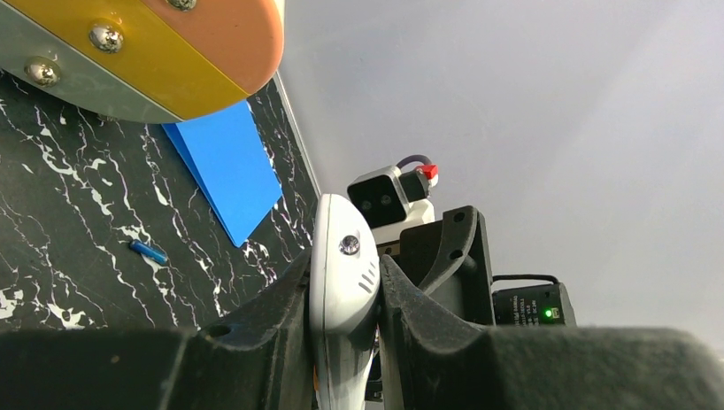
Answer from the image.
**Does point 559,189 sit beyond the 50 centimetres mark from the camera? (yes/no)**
yes

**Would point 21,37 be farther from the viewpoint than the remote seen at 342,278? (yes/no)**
yes

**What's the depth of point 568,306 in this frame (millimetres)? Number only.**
273

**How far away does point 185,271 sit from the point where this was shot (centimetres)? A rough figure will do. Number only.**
45

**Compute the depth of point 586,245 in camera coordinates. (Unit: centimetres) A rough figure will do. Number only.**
73

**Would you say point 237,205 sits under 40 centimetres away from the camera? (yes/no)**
no

